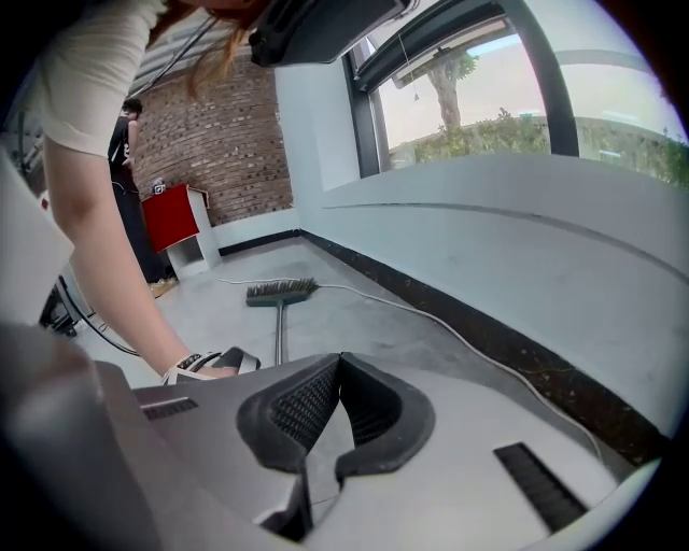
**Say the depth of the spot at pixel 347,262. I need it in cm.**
86.2

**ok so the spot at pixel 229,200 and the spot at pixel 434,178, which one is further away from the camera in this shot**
spot at pixel 229,200

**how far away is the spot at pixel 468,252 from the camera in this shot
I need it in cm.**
28.8

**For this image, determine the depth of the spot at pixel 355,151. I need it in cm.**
81.8

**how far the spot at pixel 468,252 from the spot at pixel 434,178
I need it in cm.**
17.6

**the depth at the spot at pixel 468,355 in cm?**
29.7

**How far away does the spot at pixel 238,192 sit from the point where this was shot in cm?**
146.9

